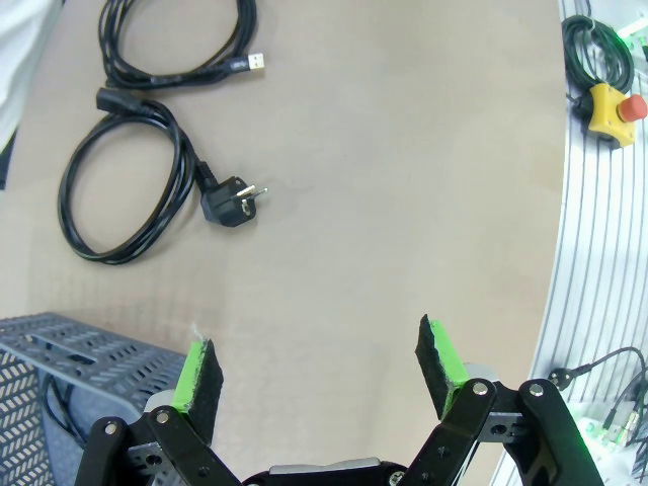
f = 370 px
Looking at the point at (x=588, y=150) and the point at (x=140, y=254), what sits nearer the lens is the point at (x=140, y=254).
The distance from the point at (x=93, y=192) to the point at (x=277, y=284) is 20.5 cm.
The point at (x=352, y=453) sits 30.9 cm from the camera.
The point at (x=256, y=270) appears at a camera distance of 30.7 cm.
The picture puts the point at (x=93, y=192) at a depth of 30.7 cm.
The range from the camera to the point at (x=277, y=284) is 30.7 cm.
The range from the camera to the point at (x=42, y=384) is 30.4 cm.
